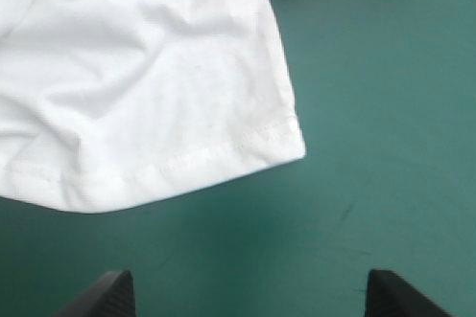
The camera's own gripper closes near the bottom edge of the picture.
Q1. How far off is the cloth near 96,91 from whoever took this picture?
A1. 24.9 cm.

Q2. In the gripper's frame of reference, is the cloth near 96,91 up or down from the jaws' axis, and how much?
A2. Up by 2.9 cm.

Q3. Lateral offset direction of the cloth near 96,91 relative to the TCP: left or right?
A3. Left.

